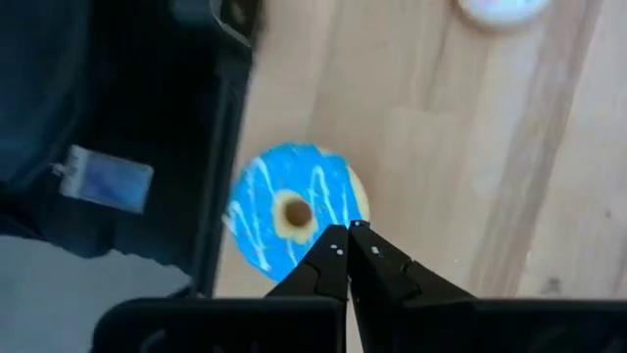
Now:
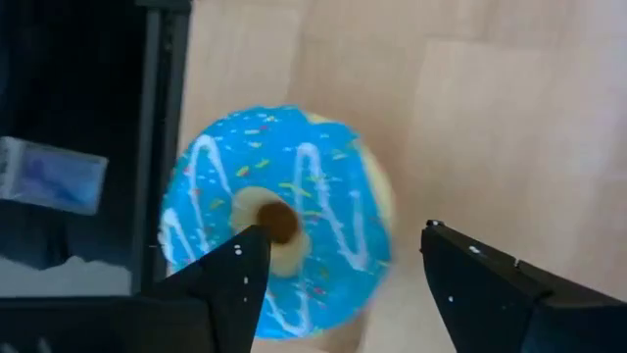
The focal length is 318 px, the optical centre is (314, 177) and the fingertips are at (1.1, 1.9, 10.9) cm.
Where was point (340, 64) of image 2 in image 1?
[340, 117]
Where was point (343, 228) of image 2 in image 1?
[336, 215]
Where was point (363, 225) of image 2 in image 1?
[347, 214]
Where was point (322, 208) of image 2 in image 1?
[326, 203]
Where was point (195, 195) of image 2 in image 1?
[253, 194]
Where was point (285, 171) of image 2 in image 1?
[305, 181]
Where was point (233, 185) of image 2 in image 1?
[275, 188]
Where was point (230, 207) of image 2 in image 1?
[272, 201]
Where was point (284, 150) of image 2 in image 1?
[306, 169]
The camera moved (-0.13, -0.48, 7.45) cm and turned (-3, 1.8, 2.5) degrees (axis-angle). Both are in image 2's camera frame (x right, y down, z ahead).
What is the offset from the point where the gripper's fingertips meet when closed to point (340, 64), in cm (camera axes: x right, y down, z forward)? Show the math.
In image 1: (340, 117)
Lens distortion: small
Corrected for the turn = (340, 117) rotated by (3, -1.8, -2.5) degrees = (327, 99)
Disparity in y = 99 - 64 = 35 px
Pixels from centre = 99 - 177 = -78 px
Depth = (focal length * move down - pixels from centre * move ahead) / disparity = (318 * (-0.48) - (-78) * 7.45) / 35 = (-152.64 - (-581.1)) / 35 = 428.46 / 35 = 12.2 cm
Right of the camera = (x - centre x) * depth / focal length = (340 - 314) * 12.2 / 318 = 1.0 cm
Down from the camera = (y - centre y) * depth / focal length = (64 - 177) * 12.2 / 318 = -4.3 cm
Offset = (right, down, depth) - fingertips = (1.0, -4.3, 12.2) - (1.1, 1.9, 10.9) = (-0.1, -6.2, 1.3) cm
Would closing now pinch that exact spot? no
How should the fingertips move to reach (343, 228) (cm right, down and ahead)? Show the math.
In image 1: (336, 215)
Lens distortion: small
Corrected for the turn = (336, 215) rotated by (3, -1.8, -2.5) degrees = (327, 197)
Disparity in y = 197 - 228 = -31 px
Pixels from centre = 197 - 177 = 20 px
Depth = (focal length * move down - pixels from centre * move ahead) / disparity = (318 * (-0.48) - 20 * 7.45) / (-31) = (-152.64 - 149) / (-31) = -301.64 / (-31) = 9.7 cm
Right of the camera = (x - centre x) * depth / focal length = (343 - 314) * 9.7 / 318 = 0.9 cm
Down from the camera = (y - centre y) * depth / focal length = (228 - 177) * 9.7 / 318 = 1.6 cm
Offset = (right, down, depth) - fingertips = (0.9, 1.6, 9.7) - (1.1, 1.9, 10.9) = (-0.2, -0.3, -1.2) cm
Would closing now pinch that exact spot? yes
